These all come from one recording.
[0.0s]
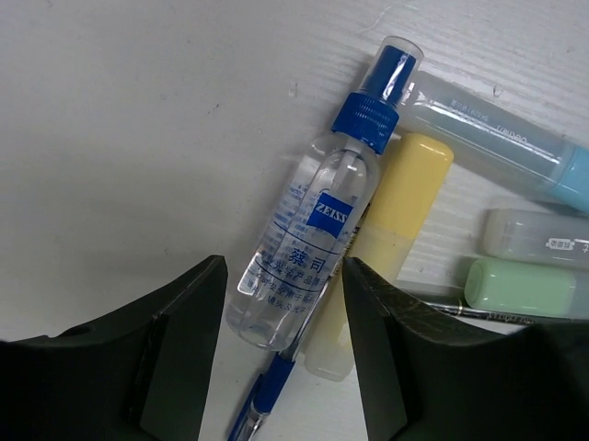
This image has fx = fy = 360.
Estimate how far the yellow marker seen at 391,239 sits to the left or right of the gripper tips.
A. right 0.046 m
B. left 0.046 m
A. right 0.046 m
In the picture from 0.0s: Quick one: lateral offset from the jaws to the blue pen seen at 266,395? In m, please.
left 0.009 m
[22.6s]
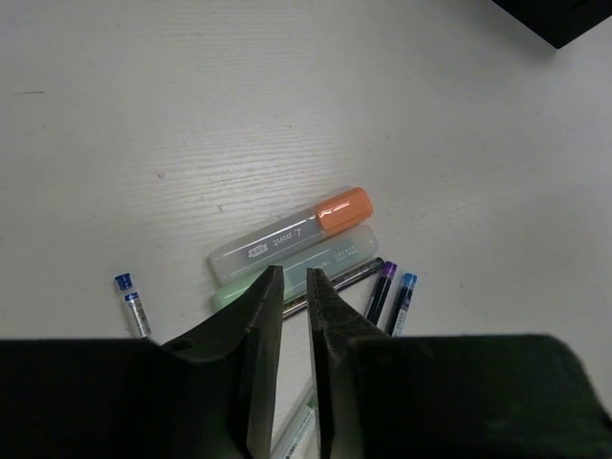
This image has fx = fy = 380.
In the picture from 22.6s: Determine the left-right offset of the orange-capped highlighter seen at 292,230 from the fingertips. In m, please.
left 0.005 m
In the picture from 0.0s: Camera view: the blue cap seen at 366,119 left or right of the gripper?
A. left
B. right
B. right
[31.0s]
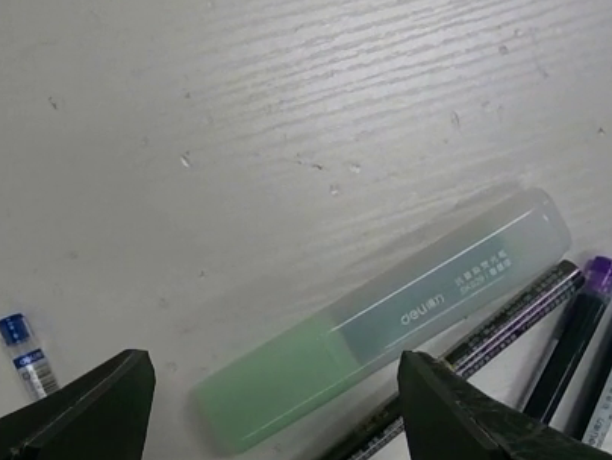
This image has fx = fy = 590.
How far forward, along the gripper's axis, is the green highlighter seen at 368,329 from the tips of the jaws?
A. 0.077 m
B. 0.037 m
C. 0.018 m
C. 0.018 m
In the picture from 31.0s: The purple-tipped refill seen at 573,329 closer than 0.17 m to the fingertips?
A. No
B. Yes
B. Yes
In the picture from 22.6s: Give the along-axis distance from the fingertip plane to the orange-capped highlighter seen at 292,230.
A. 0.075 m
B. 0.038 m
A. 0.075 m
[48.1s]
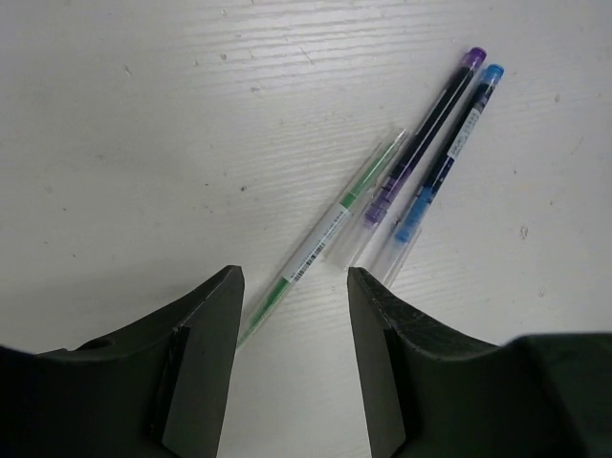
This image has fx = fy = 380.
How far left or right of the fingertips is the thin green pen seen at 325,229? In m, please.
right 0.015 m
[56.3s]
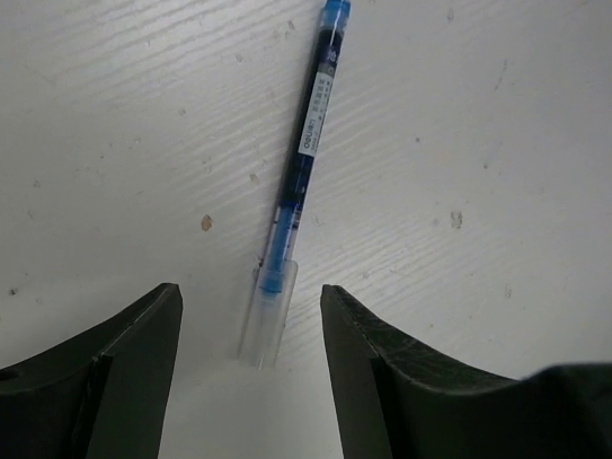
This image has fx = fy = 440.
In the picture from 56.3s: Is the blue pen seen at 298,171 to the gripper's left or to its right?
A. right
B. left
A. right
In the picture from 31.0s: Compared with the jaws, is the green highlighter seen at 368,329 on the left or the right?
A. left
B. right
B. right
